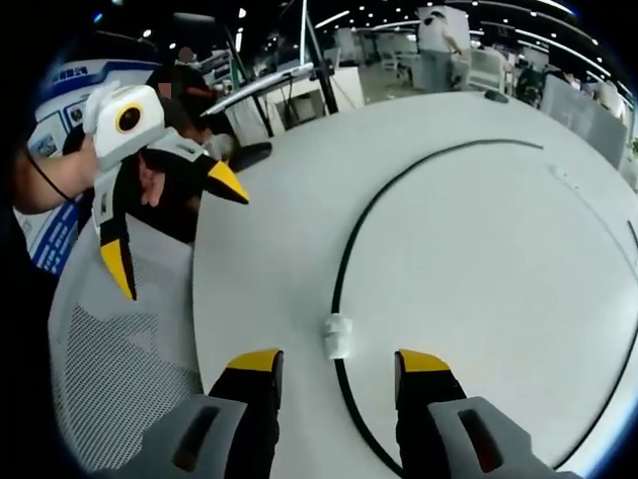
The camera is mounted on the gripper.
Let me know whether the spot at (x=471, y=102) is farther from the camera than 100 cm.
no

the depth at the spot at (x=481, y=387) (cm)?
It's about 8.9 cm away.

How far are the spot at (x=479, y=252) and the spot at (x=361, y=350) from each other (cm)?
I get 13.7 cm.

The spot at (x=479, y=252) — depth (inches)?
Close to 6.2 in.

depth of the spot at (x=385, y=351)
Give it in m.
Its depth is about 0.132 m.

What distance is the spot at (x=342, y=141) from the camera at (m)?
Estimated at 0.356 m.

